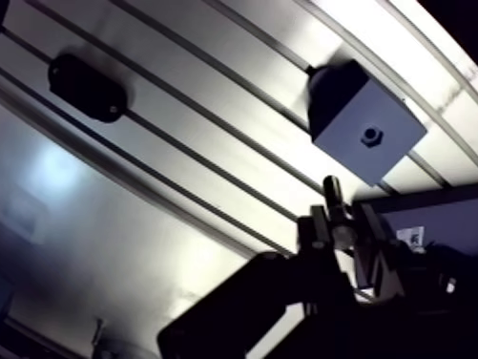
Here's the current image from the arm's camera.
true width of the blue block	7.6 cm
